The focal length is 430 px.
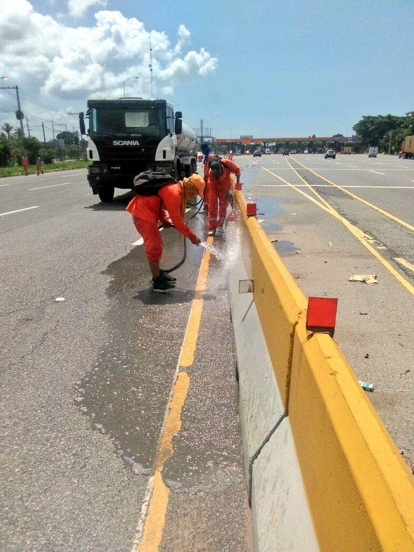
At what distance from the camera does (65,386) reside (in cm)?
331

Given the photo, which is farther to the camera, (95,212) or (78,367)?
(95,212)

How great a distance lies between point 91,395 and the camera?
3.19m

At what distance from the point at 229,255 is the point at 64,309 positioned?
311 centimetres

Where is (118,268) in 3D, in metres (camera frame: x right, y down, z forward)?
(-1.32, -0.11, 6.49)

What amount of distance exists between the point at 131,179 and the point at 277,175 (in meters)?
12.7

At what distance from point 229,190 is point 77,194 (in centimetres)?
951

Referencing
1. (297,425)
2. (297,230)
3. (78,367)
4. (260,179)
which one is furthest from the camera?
(260,179)

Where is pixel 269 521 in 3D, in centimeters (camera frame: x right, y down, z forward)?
(25, 97, 171)

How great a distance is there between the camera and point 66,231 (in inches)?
365

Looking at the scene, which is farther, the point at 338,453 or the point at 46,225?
the point at 46,225

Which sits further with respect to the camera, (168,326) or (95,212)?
(95,212)

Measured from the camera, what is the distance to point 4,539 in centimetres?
203

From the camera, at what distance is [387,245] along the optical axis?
24.5ft

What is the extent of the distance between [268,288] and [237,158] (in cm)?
6422

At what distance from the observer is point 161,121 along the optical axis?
41.0 ft

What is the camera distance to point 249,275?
3.96 m

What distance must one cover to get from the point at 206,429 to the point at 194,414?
0.59 ft

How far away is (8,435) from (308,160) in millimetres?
46451

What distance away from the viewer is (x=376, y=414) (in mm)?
1268

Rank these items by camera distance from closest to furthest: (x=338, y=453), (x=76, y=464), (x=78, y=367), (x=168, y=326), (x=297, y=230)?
1. (x=338, y=453)
2. (x=76, y=464)
3. (x=78, y=367)
4. (x=168, y=326)
5. (x=297, y=230)

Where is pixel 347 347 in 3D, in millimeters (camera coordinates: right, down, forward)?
(1223, 620, 3770)

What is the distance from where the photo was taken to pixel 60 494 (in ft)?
7.50
